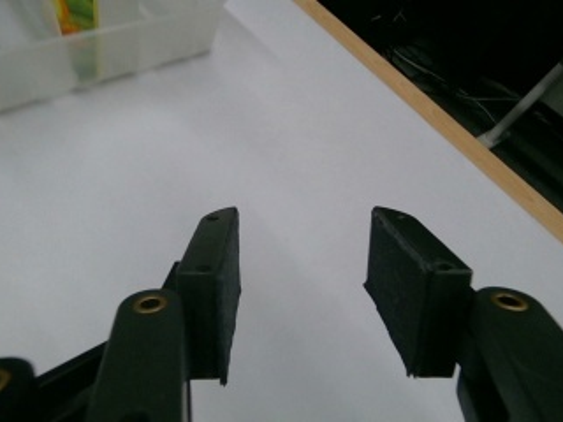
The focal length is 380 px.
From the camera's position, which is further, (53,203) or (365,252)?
(365,252)

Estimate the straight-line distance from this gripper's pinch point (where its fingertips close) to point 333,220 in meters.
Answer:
0.166

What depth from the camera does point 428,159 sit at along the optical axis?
0.348 metres

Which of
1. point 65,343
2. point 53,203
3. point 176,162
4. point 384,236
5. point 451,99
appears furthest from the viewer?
point 451,99

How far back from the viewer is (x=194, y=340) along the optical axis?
2.86 inches

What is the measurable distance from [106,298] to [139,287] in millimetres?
18

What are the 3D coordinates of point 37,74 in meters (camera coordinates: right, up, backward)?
(-0.153, 0.085, -0.234)

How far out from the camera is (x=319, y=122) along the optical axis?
0.331m

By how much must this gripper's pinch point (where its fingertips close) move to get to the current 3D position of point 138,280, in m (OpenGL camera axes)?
(-0.085, -0.032, -0.097)

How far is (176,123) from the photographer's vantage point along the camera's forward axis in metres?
0.281

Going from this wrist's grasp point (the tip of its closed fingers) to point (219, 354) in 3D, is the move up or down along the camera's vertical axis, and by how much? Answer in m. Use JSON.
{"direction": "down", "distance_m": 0.021}

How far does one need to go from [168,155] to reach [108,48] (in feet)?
0.265

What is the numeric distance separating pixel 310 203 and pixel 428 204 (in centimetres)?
10.6

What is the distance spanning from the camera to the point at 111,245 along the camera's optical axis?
0.217 meters

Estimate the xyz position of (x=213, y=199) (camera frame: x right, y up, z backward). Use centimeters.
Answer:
(-4.5, 0.8, -25.4)

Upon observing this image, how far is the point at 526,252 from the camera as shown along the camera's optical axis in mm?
319

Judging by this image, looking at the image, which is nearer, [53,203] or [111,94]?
[53,203]

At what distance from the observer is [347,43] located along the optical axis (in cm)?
44.1

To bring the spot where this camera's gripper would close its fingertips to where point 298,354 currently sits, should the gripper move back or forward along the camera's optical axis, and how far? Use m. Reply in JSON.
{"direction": "forward", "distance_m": 0.102}

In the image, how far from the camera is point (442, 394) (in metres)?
0.228

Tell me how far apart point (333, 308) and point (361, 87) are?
9.30 inches

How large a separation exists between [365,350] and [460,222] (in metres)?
0.149

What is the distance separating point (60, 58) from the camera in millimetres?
235

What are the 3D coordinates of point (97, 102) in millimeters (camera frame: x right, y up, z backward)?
(-132, 78, -270)

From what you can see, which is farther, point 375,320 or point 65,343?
point 375,320

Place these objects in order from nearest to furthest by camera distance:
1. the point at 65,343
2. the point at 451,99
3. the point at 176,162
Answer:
the point at 65,343 → the point at 176,162 → the point at 451,99

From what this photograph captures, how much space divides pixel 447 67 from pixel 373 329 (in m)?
1.742
